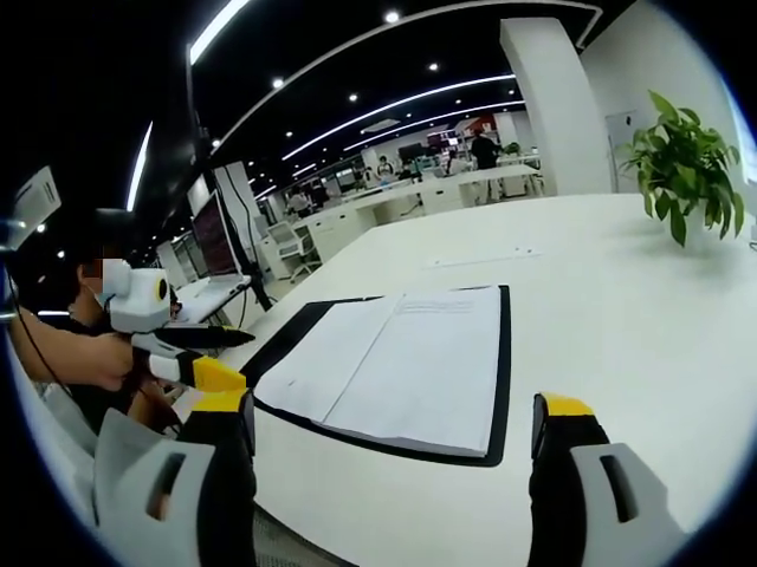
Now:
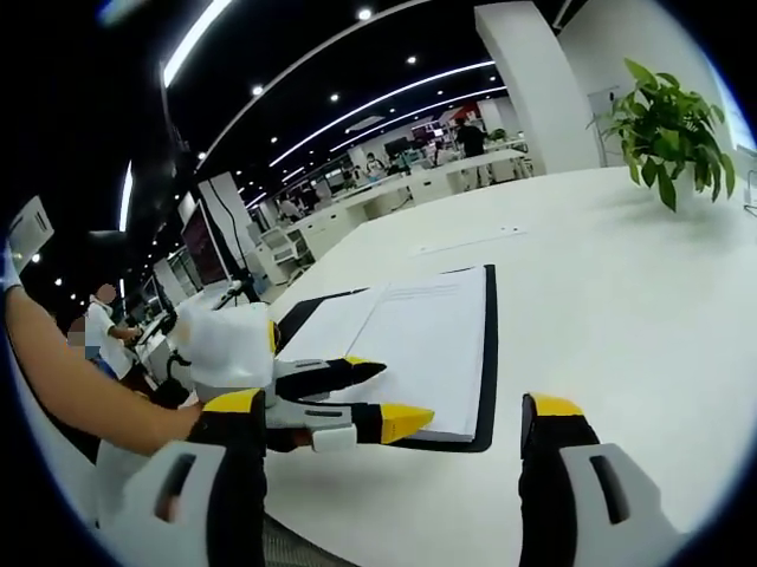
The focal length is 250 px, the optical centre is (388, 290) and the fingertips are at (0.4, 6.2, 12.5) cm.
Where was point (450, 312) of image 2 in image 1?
[464, 330]
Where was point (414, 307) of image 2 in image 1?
[429, 322]
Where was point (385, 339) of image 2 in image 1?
[400, 351]
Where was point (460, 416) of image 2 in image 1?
[474, 433]
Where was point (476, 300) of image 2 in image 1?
[490, 320]
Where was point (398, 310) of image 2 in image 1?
[413, 322]
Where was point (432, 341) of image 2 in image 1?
[447, 358]
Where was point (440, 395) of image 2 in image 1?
[455, 411]
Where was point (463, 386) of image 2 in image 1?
[477, 405]
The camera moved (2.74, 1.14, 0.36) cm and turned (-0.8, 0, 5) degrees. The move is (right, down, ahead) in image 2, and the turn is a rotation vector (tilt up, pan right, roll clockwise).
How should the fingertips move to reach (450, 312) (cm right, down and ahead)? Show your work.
In image 1: (464, 330)
Lens distortion: too large to triangulate
Depth: about 33.3 cm
Right of the camera: about 8.4 cm
Down from the camera: about 3.1 cm
Offset = (right, down, depth) - fingertips = (8.4, 3.1, 33.3) - (0.4, 6.2, 12.5) = (8.0, -3.1, 20.8) cm
Would the fingertips close on that exact spot? no
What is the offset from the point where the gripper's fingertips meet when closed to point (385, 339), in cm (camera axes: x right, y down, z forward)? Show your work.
In image 1: (400, 351)
Lens distortion: small
With the camera's turn undone = (400, 351) rotated by (0.8, 0, -5) degrees = (405, 346)
Shift in x = 405 - 385 = 20 px
Pixels from centre = 405 - 388 = 17 px
Depth = (focal length * move right - pixels from centre * move ahead) / shift = (250 * 2.74 - 17 * 0.36) / 20 = (685 - 6.12) / 20 = 678.88 / 20 = 33.9 cm
Right of the camera = (x - centre x) * depth / focal length = (385 - 388) * 33.9 / 250 = -0.4 cm
Down from the camera = (y - centre y) * depth / focal length = (339 - 290) * 33.9 / 250 = 6.6 cm
Offset = (right, down, depth) - fingertips = (-0.4, 6.6, 33.9) - (0.4, 6.2, 12.5) = (-0.8, 0.4, 21.4) cm
Would the fingertips close on that exact spot? no
